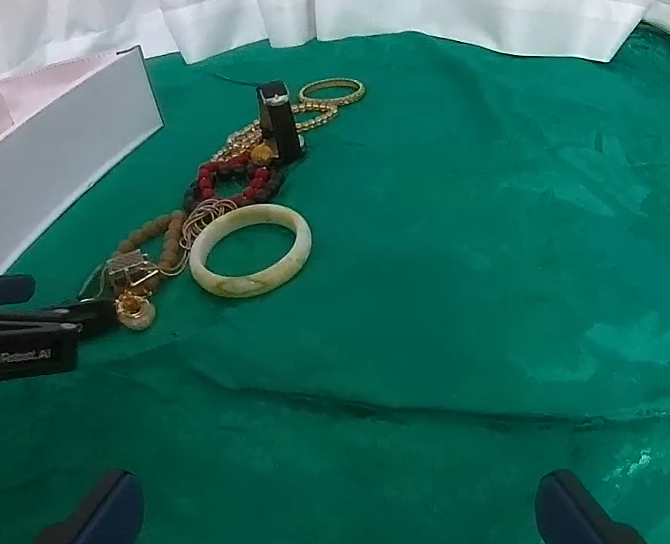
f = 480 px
1. How far off is the point at (69, 219) from whoever took this picture, in centimetres? A rough figure will do. Answer in JSON.
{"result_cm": 37}
2. For this image, is the camera closer to the point at (274, 335) or not, when compared with the point at (379, 97)? Answer in JSON.
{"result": true}
3. For my depth test, please say which of the point at (313, 272) and the point at (511, 407) is the farther object. Answer in JSON.
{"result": "point at (313, 272)"}
4. Which sits in front relative to the camera, the point at (596, 22) or the point at (91, 513)? Answer in JSON.
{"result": "point at (91, 513)"}
